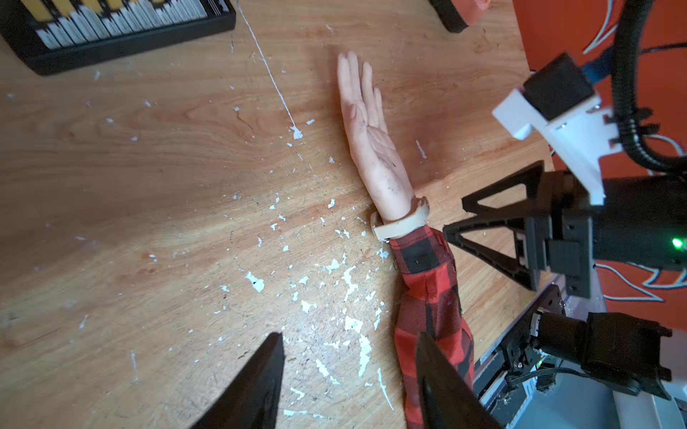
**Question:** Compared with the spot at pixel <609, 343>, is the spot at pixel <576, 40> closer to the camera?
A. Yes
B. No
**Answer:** B

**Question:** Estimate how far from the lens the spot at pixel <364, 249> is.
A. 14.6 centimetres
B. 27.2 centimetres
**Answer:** B

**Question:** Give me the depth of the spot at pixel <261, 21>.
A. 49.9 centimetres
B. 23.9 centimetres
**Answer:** B

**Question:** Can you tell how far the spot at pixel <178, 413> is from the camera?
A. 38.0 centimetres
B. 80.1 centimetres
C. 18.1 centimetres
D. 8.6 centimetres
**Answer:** C

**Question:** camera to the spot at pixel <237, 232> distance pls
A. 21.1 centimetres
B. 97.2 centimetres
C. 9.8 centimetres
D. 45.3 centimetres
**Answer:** A

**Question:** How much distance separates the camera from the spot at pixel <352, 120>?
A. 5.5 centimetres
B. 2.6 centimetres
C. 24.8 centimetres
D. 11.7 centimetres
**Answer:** C

